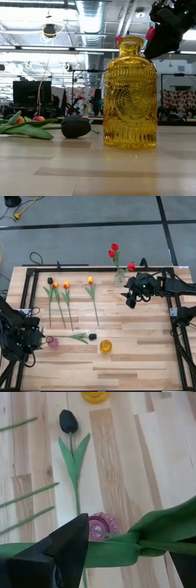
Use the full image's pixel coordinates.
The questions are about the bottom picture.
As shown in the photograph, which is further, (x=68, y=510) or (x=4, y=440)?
(x=4, y=440)

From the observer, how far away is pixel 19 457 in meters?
0.367

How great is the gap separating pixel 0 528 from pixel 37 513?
0.074m

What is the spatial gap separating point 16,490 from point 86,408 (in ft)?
0.721

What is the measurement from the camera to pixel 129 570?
0.298m

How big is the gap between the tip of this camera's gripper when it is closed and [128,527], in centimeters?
21.3

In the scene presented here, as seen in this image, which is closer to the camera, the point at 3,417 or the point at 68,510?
the point at 68,510

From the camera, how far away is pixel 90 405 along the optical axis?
0.376 meters

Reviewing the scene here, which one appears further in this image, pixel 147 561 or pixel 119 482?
pixel 119 482

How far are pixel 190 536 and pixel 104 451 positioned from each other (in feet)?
0.964

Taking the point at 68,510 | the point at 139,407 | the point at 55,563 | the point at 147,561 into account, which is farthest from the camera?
the point at 139,407

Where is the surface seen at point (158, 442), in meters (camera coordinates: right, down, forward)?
(0.120, -0.093, 0.342)

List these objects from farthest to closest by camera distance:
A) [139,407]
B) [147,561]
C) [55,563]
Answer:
[139,407]
[147,561]
[55,563]

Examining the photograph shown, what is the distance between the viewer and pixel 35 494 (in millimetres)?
346

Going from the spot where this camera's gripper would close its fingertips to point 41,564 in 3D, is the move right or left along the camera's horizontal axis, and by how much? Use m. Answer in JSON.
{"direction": "left", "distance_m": 0.034}

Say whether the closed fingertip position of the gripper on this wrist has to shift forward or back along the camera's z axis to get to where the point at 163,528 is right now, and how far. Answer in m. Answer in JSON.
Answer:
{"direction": "back", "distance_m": 0.021}

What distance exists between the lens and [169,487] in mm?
320

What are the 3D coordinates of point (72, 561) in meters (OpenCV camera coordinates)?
(-0.011, 0.030, 0.075)

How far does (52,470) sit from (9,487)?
0.090 m

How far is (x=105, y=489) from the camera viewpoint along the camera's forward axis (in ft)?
1.093

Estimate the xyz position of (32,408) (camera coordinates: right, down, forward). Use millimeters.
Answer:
(-141, -175, 390)

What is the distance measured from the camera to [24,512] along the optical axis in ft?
1.117

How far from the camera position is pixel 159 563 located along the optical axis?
29.5 cm

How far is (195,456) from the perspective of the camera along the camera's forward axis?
0.328 meters

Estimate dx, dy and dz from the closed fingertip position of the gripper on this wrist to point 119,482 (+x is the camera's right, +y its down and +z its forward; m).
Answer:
(0.024, -0.035, 0.225)

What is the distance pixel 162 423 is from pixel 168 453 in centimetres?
6.5

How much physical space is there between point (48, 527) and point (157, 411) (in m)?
0.316
